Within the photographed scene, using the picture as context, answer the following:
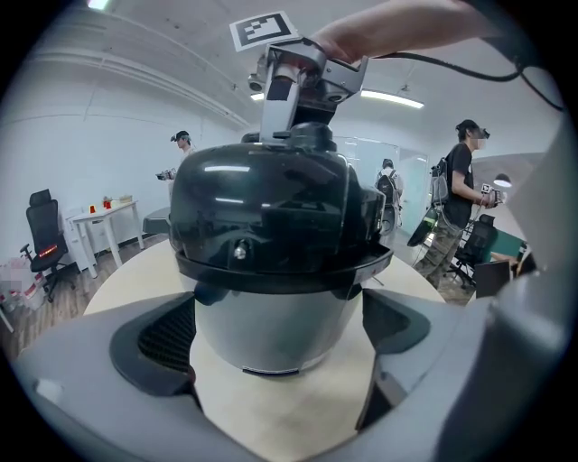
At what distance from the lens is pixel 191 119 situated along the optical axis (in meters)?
2.241

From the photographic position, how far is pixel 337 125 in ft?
10.005

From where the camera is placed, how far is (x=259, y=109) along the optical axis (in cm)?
339.7

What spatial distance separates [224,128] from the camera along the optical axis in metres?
3.265

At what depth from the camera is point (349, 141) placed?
10.171 feet

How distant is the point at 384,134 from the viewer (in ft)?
9.024

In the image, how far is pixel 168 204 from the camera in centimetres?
234.9

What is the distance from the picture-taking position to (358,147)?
10.085ft

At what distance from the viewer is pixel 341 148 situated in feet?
10.551
